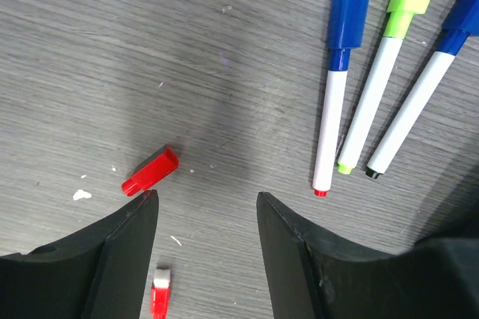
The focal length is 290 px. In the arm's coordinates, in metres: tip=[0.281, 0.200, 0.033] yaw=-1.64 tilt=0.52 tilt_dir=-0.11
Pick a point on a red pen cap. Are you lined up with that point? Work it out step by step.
Red pen cap: at (159, 165)
Spot straight below the gripper: (205, 180)
Gap right in the picture ≈ -0.024 m
Gap up in the picture ≈ 0.014 m
Picture right, in the arm's axes = (cos(yaw), sin(yaw)) = (cos(-1.64), sin(-1.64)) = (-0.069, -0.998)
Picture up, in the arm's axes = (-sin(yaw), cos(yaw)) = (0.998, -0.069)
Move = gap right × picture right + gap up × picture up = -0.024 × (-0.069, -0.998) + 0.014 × (0.998, -0.069) = (0.016, 0.023) m
Target = tip + move = (0.281, 0.200) + (0.016, 0.023) = (0.297, 0.223) m
Distance to move = √(0.016² + 0.023²) = 0.028 m
Lined up (within 0.02 m)? 0.028 ≥ 0.02, so no
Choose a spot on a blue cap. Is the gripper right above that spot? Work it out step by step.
Blue cap: at (350, 34)
Spot straight below the gripper: (205, 180)
Gap right in the picture ≈ 0.067 m
Gap up in the picture ≈ 0.079 m
Picture right, in the arm's axes = (cos(yaw), sin(yaw)) = (cos(-1.64), sin(-1.64)) = (-0.069, -0.998)
Picture up, in the arm's axes = (-sin(yaw), cos(yaw)) = (0.998, -0.069)
Move = gap right × picture right + gap up × picture up = 0.067 × (-0.069, -0.998) + 0.079 × (0.998, -0.069) = (0.074, -0.072) m
Target = tip + move = (0.281, 0.200) + (0.074, -0.072) = (0.355, 0.128) m
Distance to move = √(0.074² + (-0.072)²) = 0.103 m
Lined up (within 0.02 m)? 0.103 ≥ 0.02, so no
